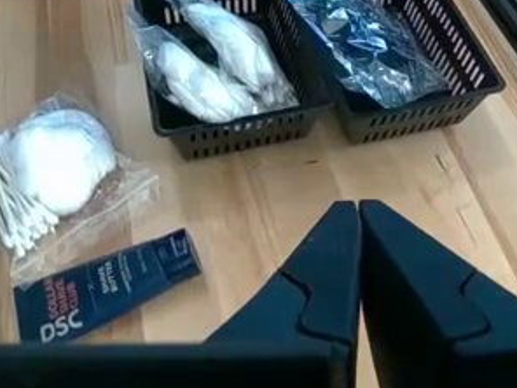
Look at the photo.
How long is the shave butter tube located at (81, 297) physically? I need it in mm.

102

